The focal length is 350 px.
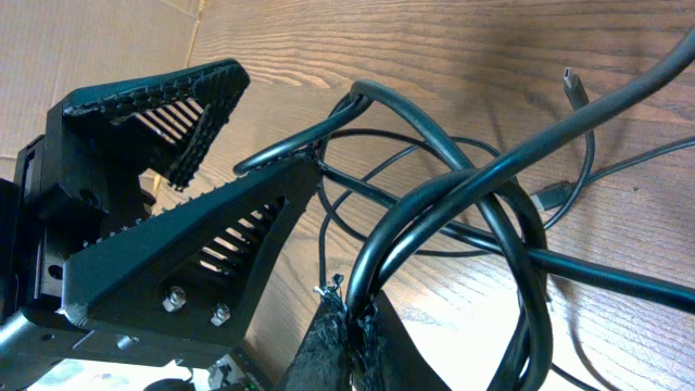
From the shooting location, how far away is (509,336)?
268 mm

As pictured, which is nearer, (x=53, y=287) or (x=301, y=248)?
(x=53, y=287)

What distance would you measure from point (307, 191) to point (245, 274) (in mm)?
38

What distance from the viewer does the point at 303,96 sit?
483mm

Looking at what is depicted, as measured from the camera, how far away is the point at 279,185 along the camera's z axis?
118 millimetres

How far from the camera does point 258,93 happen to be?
0.56 meters

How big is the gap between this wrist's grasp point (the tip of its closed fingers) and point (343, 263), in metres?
0.30

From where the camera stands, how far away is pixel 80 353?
0.359 feet

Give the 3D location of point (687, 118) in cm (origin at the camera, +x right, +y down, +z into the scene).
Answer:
(21.0, -4.6, 21.4)

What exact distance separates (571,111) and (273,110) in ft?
1.29

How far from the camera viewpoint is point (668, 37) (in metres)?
0.23

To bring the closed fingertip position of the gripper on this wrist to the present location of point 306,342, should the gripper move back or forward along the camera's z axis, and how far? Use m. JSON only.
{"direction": "back", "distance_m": 0.024}

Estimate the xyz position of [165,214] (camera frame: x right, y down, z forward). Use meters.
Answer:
(-0.054, 0.006, 0.107)

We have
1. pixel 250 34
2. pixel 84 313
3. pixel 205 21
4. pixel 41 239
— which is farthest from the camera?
pixel 205 21

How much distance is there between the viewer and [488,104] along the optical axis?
302 millimetres

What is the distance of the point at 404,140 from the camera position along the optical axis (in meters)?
0.36

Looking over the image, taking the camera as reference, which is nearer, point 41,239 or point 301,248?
point 41,239

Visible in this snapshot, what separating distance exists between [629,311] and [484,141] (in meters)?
0.15

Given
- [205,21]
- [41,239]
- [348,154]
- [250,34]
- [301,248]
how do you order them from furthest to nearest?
[205,21] → [250,34] → [301,248] → [348,154] → [41,239]

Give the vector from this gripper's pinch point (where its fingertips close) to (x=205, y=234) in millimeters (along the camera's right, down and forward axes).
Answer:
(-42, -23, 12)

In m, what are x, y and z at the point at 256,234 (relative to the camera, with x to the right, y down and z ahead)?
(-0.031, 0.014, 0.127)

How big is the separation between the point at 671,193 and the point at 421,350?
218 millimetres

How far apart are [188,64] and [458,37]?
26.32 inches

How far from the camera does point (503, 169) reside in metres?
0.09

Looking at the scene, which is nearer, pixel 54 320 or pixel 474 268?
pixel 54 320

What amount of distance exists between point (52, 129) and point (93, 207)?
4.8 centimetres

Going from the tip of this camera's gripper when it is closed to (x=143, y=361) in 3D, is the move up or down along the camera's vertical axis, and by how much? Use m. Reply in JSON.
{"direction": "down", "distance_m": 0.022}
